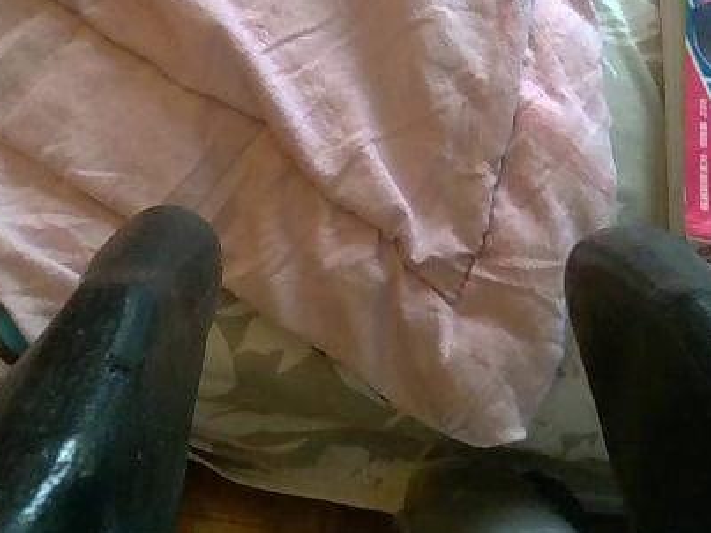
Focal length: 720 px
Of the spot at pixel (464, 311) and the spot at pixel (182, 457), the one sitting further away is the spot at pixel (464, 311).
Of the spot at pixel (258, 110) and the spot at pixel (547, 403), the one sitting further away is the spot at pixel (547, 403).
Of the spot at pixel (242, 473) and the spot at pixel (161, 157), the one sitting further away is the spot at pixel (242, 473).
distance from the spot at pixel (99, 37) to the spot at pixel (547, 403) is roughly 0.194 m
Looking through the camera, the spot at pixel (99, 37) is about 0.219 m away.
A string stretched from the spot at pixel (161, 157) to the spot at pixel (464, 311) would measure 0.107 m.
